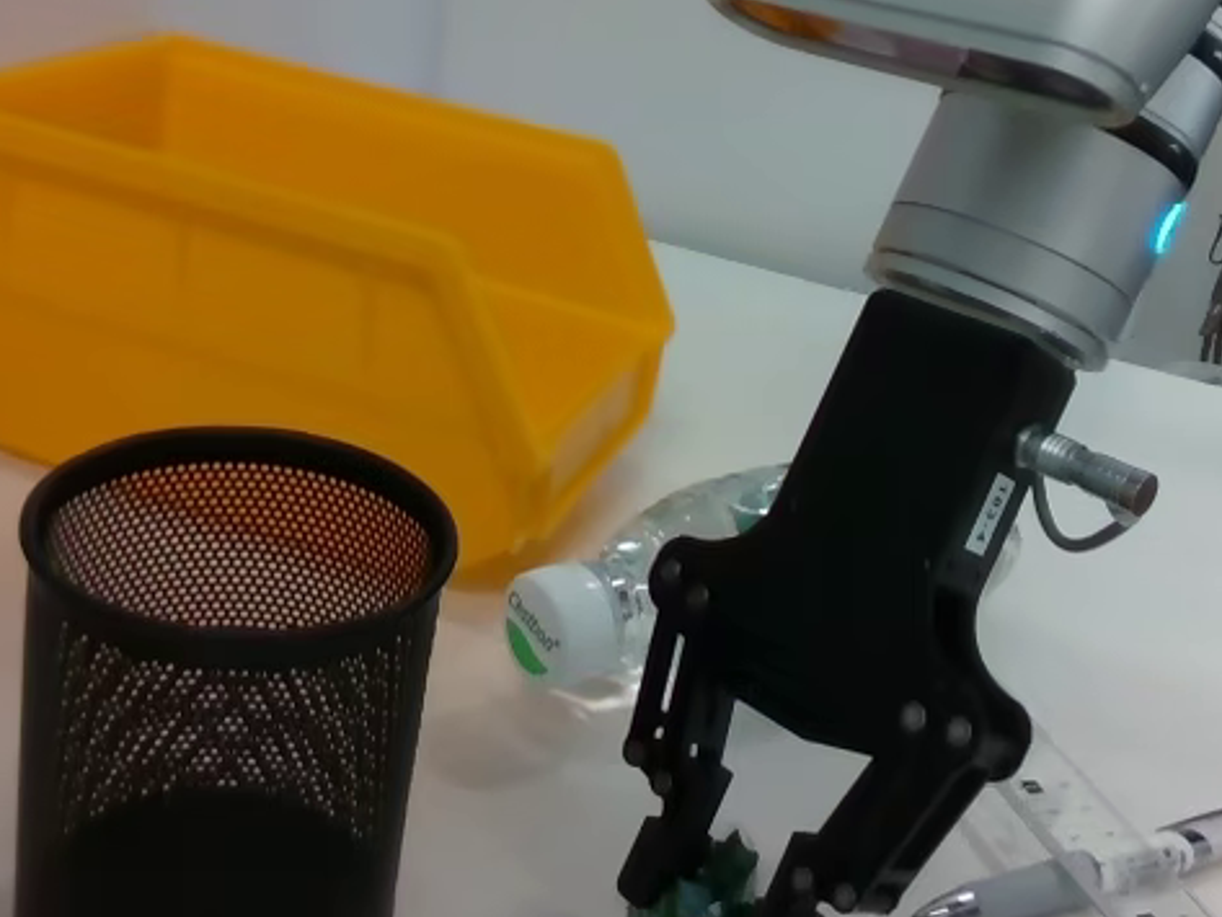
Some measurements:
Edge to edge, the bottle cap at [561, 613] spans three centimetres.
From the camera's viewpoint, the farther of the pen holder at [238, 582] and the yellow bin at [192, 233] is the yellow bin.
